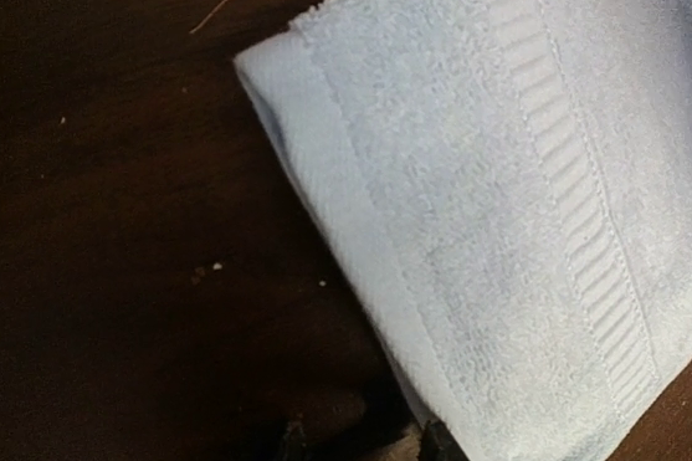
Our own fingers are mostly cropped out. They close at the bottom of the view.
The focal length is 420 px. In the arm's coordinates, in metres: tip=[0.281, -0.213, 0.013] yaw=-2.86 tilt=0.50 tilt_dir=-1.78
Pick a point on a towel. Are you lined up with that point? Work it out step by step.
Towel: at (508, 134)
Spot straight below the gripper: (355, 431)
Gap right in the image ≈ 0.038 m
Gap up in the image ≈ 0.077 m
Image right, in the arm's axes = (cos(yaw), sin(yaw)) = (cos(-2.86), sin(-2.86)) = (-0.961, -0.278)
Image up, in the arm's axes = (-sin(yaw), cos(yaw)) = (0.278, -0.961)
Move = gap right × image right + gap up × image up = 0.038 × (-0.961, -0.278) + 0.077 × (0.278, -0.961) = (-0.015, -0.085) m
Goal = tip + move = (0.281, -0.213) + (-0.015, -0.085) = (0.266, -0.298) m
Length of the move = √((-0.015)² + (-0.085)²) = 0.086 m
Lined up (within 0.02 m)? 0.086 ≥ 0.02, so no
